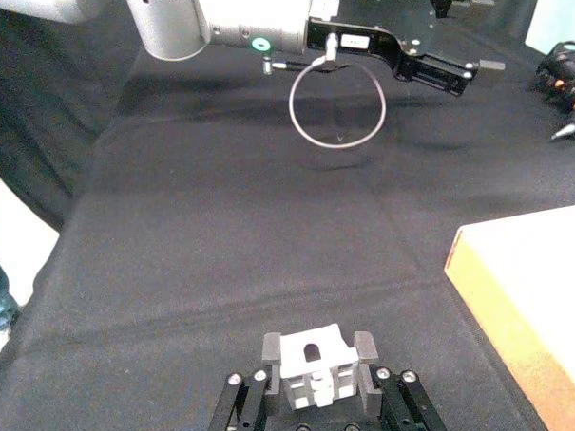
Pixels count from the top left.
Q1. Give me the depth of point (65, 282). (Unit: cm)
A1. About 25.0 centimetres.

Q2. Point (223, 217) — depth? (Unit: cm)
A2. About 29.3 centimetres.

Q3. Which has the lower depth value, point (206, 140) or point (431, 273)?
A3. Point (431, 273).

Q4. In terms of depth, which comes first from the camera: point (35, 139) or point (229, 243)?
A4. Point (229, 243).

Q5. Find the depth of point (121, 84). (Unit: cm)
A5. About 89.1 centimetres.

